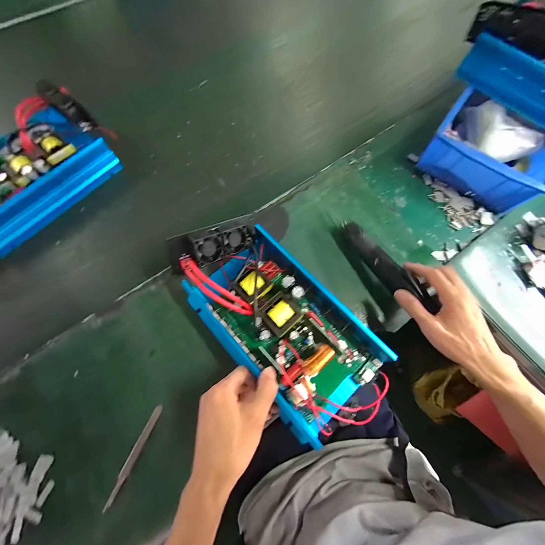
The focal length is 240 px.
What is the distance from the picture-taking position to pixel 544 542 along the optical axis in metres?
0.205

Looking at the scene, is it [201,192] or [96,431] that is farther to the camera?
[201,192]

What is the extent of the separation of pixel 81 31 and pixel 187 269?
107.4cm

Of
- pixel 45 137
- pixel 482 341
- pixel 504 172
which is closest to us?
pixel 482 341

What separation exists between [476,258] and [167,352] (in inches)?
21.48

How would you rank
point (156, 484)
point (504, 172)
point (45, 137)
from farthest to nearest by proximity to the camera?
point (45, 137) > point (504, 172) > point (156, 484)

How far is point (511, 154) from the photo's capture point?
44.3cm

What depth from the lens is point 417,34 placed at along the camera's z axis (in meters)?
1.154

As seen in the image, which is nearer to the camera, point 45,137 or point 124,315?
point 124,315

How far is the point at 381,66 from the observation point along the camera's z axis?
4.623 feet

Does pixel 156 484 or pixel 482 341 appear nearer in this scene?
pixel 482 341

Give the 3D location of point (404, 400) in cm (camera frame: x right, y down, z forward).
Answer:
(58.2, 56.7, 105.1)

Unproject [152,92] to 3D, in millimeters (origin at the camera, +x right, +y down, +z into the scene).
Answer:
(-332, -495, 656)

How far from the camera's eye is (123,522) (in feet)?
0.962

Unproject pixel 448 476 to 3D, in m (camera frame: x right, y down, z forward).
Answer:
(0.696, 0.804, 0.939)

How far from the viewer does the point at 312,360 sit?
29.3 cm

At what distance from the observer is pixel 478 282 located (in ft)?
1.380

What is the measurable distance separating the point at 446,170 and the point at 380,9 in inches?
57.29

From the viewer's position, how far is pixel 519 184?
0.387 m

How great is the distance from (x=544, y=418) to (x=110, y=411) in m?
0.539

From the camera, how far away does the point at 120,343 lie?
0.360 meters

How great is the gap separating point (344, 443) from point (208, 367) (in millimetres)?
268

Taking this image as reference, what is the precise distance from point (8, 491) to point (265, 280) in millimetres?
412
